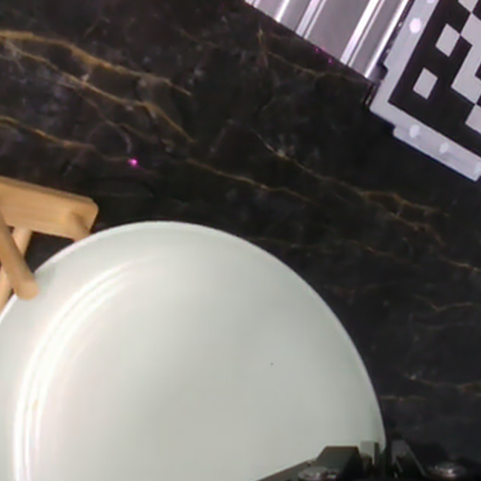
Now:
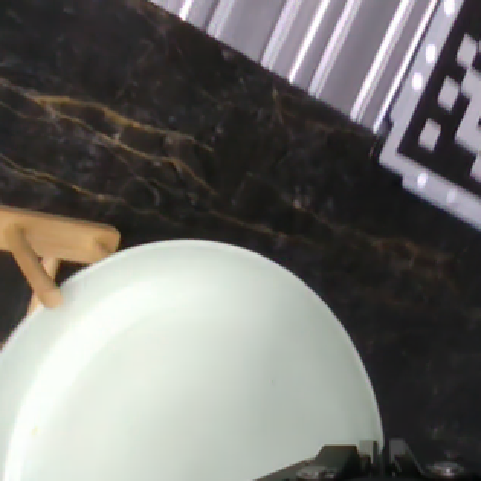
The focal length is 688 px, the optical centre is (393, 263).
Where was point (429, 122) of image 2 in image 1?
[425, 71]
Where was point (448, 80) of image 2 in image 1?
[447, 27]
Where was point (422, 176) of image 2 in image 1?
[414, 125]
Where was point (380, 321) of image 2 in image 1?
[363, 273]
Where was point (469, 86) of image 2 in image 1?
[469, 33]
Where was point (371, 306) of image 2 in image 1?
[354, 257]
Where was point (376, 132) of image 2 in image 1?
[368, 78]
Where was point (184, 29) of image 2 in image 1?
out of view
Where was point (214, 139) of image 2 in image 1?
[192, 82]
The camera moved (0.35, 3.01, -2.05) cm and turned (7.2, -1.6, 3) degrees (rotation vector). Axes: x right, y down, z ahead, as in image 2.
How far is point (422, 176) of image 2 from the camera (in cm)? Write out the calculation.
In image 1: (414, 125)
Lens distortion: small
With the camera's turn undone = (414, 125) rotated by (-7.2, 1.6, -3) degrees = (428, 212)
Shift in y = 212 - 176 = 36 px
Pixels from centre = 212 - 263 = -51 px
Depth = (focal length × move down - pixels from centre × move ahead) / shift = (688 × 3.01 - (-51) × (-2.05)) / 36 = (2070.88 - 104.55) / 36 = 1966.33 / 36 = 54.6 cm
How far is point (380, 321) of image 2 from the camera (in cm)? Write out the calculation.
In image 1: (363, 273)
Lens distortion: small
With the camera's turn undone = (363, 273) rotated by (-7.2, 1.6, -3) degrees = (385, 361)
Shift in y = 361 - 321 = 40 px
Pixels from centre = 361 - 263 = 98 px
Depth = (focal length × move down - pixels from centre × move ahead) / shift = (688 × 3.01 - 98 × (-2.05)) / 40 = (2070.88 - (-200.9)) / 40 = 2271.78 / 40 = 56.8 cm
